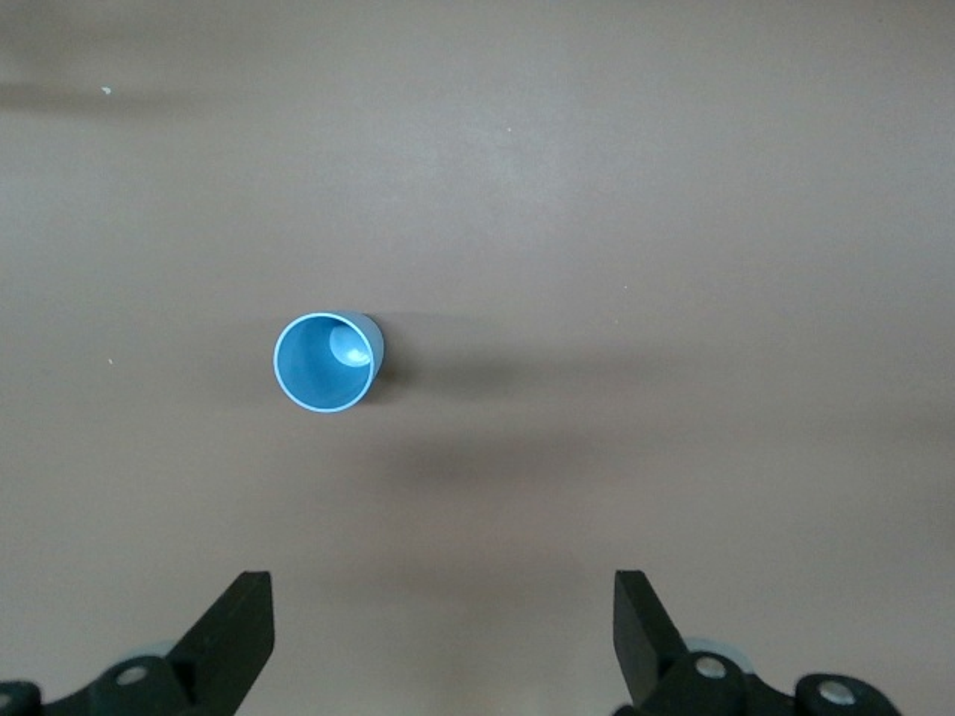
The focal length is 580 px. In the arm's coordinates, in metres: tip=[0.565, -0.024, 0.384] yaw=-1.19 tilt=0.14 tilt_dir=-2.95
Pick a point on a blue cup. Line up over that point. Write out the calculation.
Blue cup: pixel (330, 354)
Where the gripper would land: (481, 337)
Gap right in the picture: about -0.143 m
Gap up in the picture: about -0.012 m
Picture right, in the arm's axes = (cos(yaw), sin(yaw)) = (cos(-1.19), sin(-1.19)) = (0.372, -0.928)
Picture up, in the arm's axes = (-sin(yaw), cos(yaw)) = (0.928, 0.372)
Move = gap right * picture right + gap up * picture up = -0.143 * (0.372, -0.928) + (-0.012) * (0.928, 0.372) = (-0.064, 0.128) m
New position = tip + move = (0.565, -0.024) + (-0.064, 0.128) = (0.501, 0.104) m
Distance to move = sqrt((-0.064)^2 + 0.128^2) = 0.143 m
Already lined up (within 0.02 m)? 0.143 >= 0.02, so no
